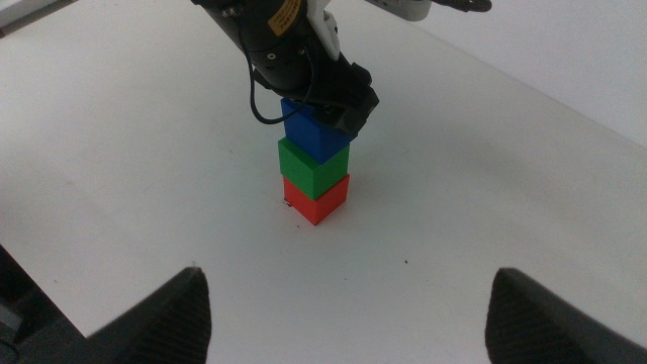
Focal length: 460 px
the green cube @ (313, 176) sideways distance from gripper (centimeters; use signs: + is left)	1.7
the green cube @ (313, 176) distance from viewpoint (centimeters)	42.7
